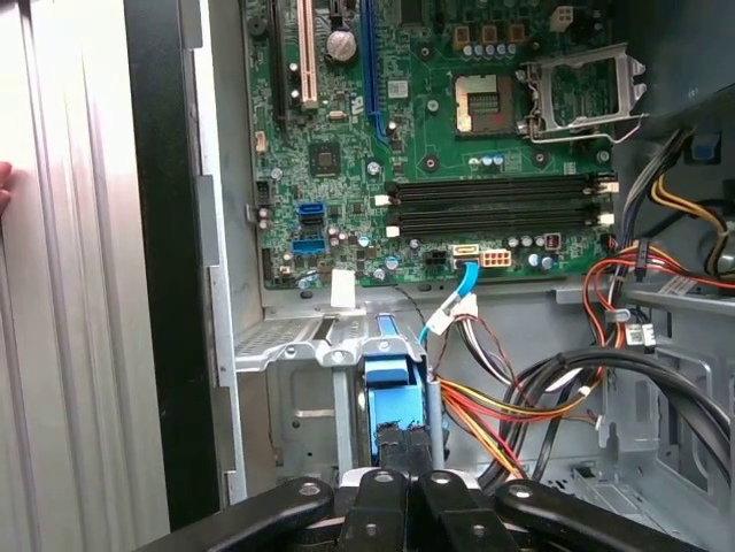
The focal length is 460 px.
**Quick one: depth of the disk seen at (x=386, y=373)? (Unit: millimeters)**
Somewhere near 175 millimetres.

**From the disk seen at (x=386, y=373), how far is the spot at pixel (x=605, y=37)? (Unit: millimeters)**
Just about 290 millimetres.

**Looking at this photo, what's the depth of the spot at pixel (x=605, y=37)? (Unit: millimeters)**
309 millimetres from the camera.

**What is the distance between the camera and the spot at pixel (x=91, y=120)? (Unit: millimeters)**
332 millimetres from the camera.

